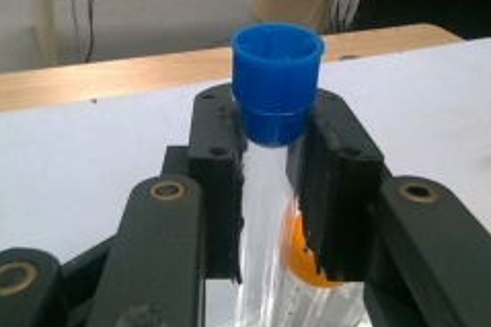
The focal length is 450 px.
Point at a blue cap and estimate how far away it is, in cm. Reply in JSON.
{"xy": [278, 77], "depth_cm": 9.1}
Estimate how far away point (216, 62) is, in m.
0.53
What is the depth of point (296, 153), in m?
0.10
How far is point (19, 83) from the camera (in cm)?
44.3
